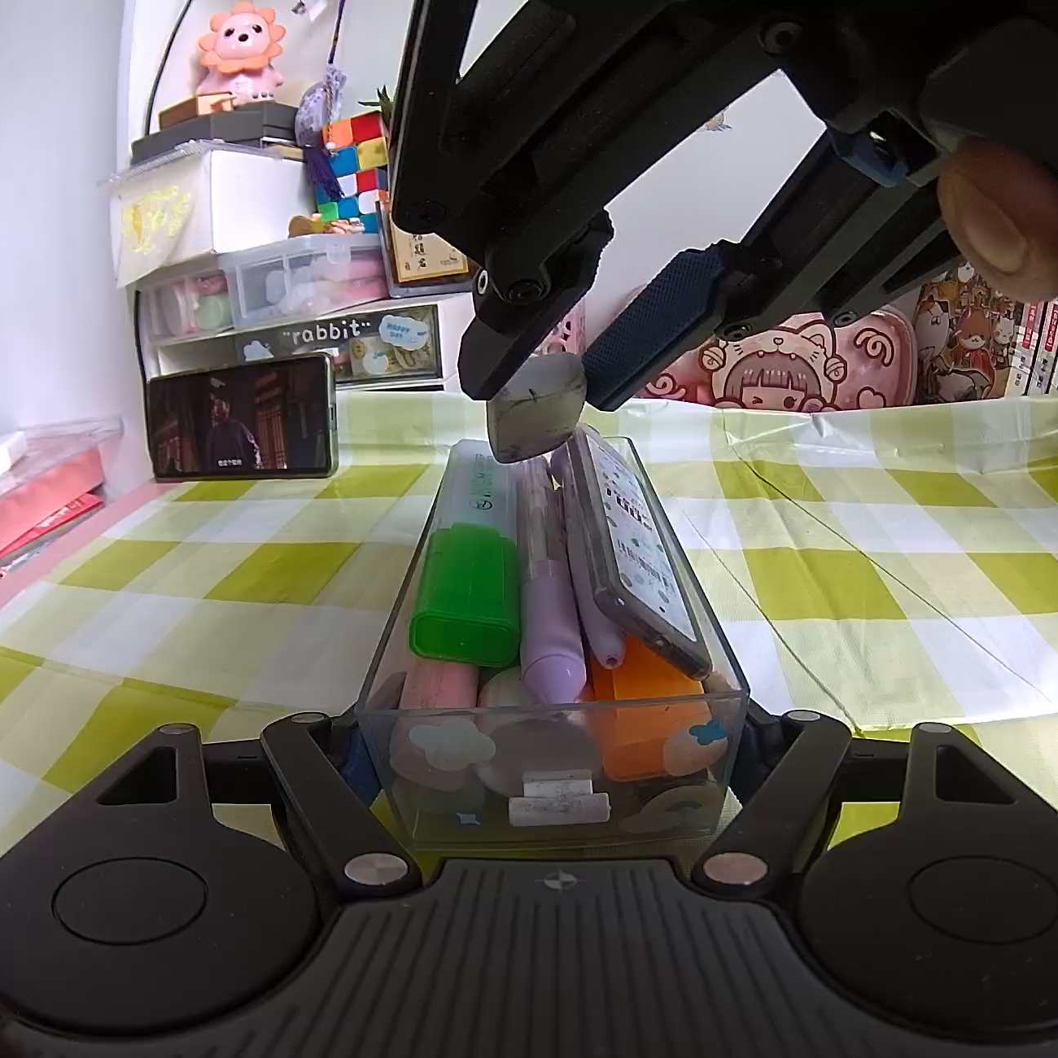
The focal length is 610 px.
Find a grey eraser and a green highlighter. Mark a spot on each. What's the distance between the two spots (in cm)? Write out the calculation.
Grey eraser: pixel (535, 408), depth ≈ 14.3 cm
Green highlighter: pixel (472, 595), depth ≈ 12.3 cm
Offset across the image ≈ 4.5 cm
Depth offset = 14.3 - 12.3 = 2.0 cm
Straight-line distance = √(offset across the image² + depth offset²) = √(4.5² + 2.0²) = 4.9 cm
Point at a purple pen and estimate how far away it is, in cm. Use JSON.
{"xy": [549, 619], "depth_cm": 11.9}
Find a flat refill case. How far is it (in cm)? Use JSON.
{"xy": [635, 546], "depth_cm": 12.8}
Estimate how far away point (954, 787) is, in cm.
7.4
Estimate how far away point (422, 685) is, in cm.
11.3
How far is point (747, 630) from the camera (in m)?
0.192
